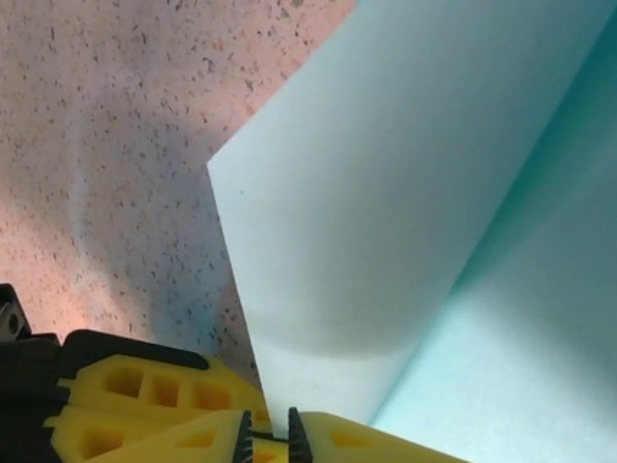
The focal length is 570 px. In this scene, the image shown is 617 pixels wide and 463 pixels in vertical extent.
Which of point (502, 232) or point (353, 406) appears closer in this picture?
point (502, 232)

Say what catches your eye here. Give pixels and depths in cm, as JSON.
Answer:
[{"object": "paper", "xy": [491, 194], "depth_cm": 10.4}]

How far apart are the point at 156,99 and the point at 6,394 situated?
0.10m

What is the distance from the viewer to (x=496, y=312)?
0.11 metres

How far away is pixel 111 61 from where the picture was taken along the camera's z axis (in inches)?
7.65

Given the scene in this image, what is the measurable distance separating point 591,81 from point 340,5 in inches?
2.16

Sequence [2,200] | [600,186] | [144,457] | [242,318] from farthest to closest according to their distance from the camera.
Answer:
[2,200]
[242,318]
[600,186]
[144,457]

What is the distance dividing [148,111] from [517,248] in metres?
0.13

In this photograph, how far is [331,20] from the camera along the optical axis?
12.5cm

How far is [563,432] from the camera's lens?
0.352ft

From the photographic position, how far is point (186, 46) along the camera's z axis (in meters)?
0.16

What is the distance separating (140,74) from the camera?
0.18 m

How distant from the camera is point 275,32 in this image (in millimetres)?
137

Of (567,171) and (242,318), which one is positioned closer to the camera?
(567,171)

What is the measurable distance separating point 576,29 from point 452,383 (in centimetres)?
7.2

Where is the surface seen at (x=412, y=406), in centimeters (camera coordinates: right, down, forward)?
(2.3, 4.0, 13.1)

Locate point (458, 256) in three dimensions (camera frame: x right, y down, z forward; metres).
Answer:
(0.029, 0.005, 0.111)

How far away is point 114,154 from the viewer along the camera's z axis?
20.5 centimetres
